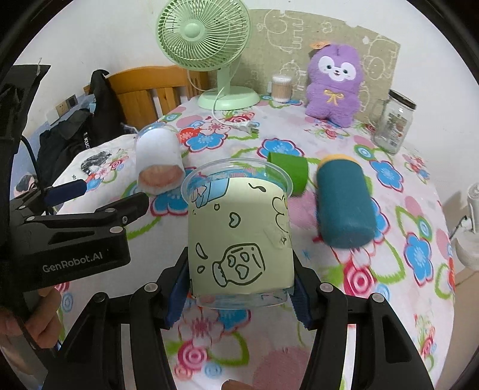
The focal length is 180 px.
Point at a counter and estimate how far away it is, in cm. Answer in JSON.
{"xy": [389, 270], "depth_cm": 15.7}
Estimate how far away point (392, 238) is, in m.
0.18
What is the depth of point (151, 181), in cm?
22.4
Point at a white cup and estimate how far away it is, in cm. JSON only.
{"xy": [158, 156], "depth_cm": 20.4}
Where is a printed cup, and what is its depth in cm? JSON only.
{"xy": [239, 231], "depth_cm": 8.3}
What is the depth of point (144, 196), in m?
0.13
